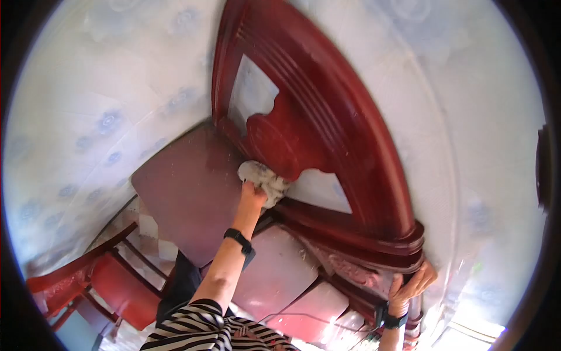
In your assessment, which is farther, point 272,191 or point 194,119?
point 194,119

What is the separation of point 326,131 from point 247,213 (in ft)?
0.884

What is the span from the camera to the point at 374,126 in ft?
0.565

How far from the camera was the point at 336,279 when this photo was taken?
25.05 inches

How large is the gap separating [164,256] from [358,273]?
136.3 cm

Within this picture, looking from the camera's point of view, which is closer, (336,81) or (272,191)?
(336,81)

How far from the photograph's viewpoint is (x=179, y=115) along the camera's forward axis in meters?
0.433

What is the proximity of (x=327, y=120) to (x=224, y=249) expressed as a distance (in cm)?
31.1

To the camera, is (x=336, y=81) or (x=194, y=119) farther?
(x=194, y=119)

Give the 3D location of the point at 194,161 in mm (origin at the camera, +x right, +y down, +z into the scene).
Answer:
(-287, -33, 578)

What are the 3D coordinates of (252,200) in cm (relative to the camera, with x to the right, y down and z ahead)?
(-5.8, 6.9, 42.0)

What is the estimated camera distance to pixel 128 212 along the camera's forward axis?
84.4 cm

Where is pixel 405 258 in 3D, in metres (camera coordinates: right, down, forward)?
(0.196, 0.133, 0.197)

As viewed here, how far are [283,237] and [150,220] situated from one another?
0.819 meters

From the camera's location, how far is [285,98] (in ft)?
0.757

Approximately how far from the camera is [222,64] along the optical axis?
257 mm

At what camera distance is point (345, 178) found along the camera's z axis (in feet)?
0.772

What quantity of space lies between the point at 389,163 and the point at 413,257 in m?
0.159

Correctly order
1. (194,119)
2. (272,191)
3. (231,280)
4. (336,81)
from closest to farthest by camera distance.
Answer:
(336,81), (231,280), (272,191), (194,119)

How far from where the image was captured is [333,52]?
15.6 cm

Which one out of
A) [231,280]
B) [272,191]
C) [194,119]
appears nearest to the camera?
[231,280]

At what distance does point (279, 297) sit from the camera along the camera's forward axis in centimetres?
67.3

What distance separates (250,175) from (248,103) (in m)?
0.217
